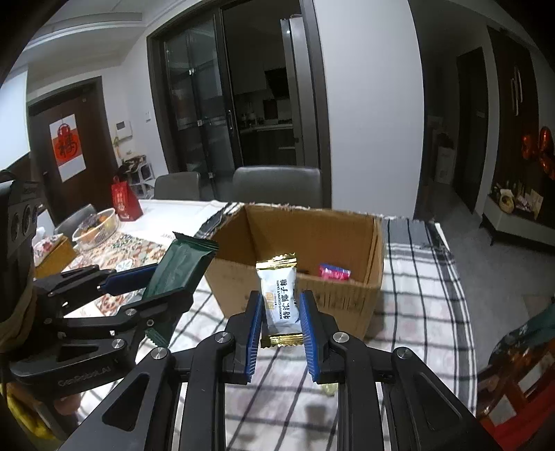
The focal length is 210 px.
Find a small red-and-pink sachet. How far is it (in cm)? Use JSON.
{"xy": [335, 271], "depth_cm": 36.5}
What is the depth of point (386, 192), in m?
1.249
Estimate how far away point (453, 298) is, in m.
0.304
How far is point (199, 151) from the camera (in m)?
1.739
